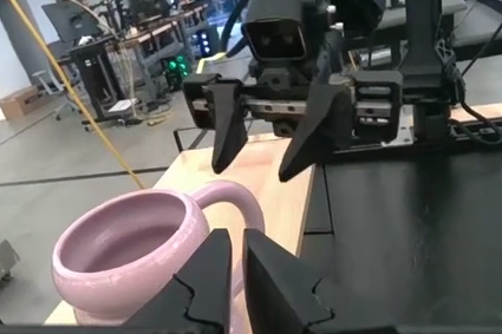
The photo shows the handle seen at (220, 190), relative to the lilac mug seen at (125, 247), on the right.
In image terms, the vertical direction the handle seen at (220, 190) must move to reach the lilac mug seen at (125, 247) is down.
